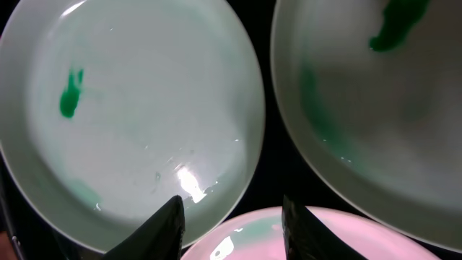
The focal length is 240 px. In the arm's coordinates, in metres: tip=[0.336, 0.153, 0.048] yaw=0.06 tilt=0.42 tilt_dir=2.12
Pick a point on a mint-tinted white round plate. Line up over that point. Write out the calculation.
Mint-tinted white round plate: pixel (132, 101)
Going straight down, the gripper lands at: (243, 185)
Gap right in the image ≈ -0.078 m
Gap up in the image ≈ 0.049 m
Image right, in the arm's axes = (cos(yaw), sin(yaw)) = (cos(0.06), sin(0.06)) = (0.998, 0.060)
Image up, in the arm's axes = (-sin(yaw), cos(yaw)) = (-0.060, 0.998)
Move = gap right * image right + gap up * image up = -0.078 * (0.998, 0.060) + 0.049 * (-0.060, 0.998) = (-0.081, 0.044) m
Target = tip + move = (0.336, 0.153) + (-0.081, 0.044) = (0.255, 0.197) m
Distance to move = sqrt((-0.081)^2 + 0.044^2) = 0.092 m
Lined up before the move (within 0.02 m)? 0.092 >= 0.02, so no
